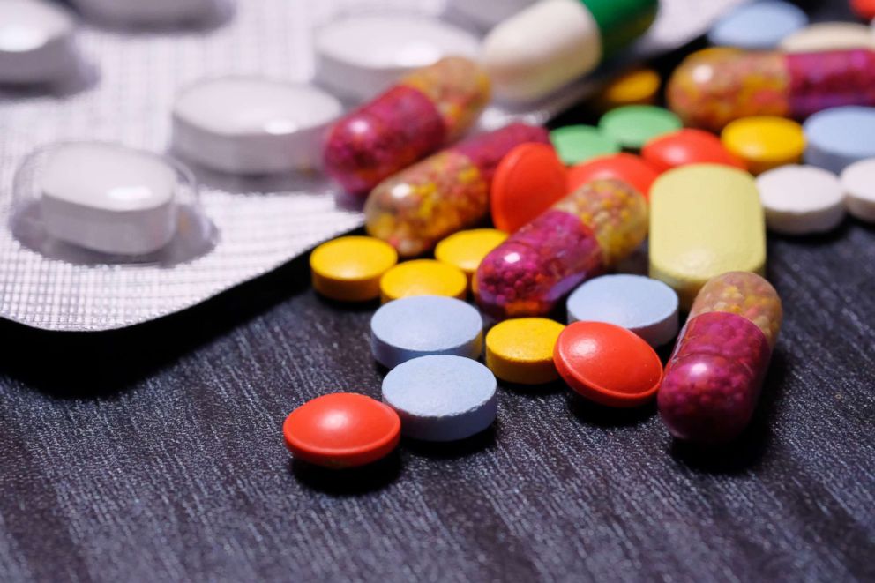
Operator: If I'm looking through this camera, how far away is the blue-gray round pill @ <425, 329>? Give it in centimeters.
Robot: about 13.1 centimeters
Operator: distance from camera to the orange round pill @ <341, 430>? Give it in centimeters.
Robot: about 12.0 centimeters
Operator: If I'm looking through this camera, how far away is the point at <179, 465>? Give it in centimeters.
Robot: about 12.3 centimeters
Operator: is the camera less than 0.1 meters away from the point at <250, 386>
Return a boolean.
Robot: false
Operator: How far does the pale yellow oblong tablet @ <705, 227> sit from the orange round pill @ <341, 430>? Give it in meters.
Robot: about 0.038 meters
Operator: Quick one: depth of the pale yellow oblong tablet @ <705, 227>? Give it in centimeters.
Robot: about 13.9 centimeters
